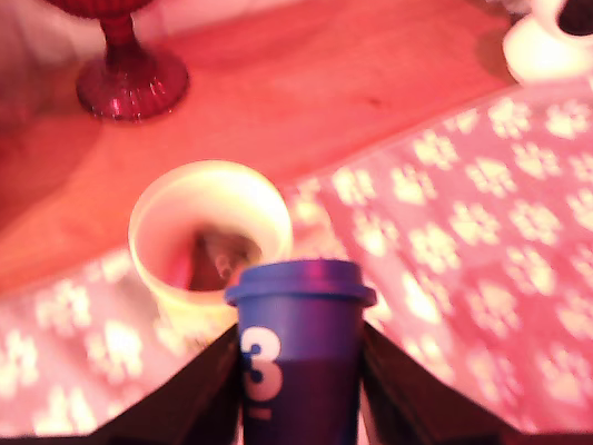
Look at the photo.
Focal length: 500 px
[request] Estimate the real-world distance between the surface at <77, 347> and the surface at <136, 366>. (Unit: inches)
[reply] About 1.5 inches
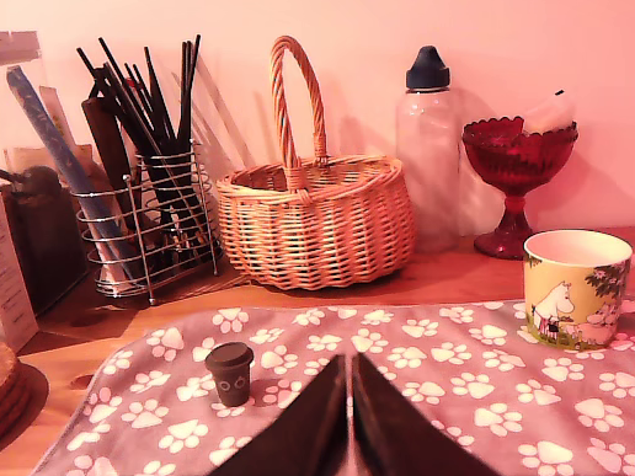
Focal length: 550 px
[request] Estimate the real-world distance between the paw-print cloth @ <444, 405> and the surface at <439, 37>. (Unit: inches)
[reply] About 17.1 inches
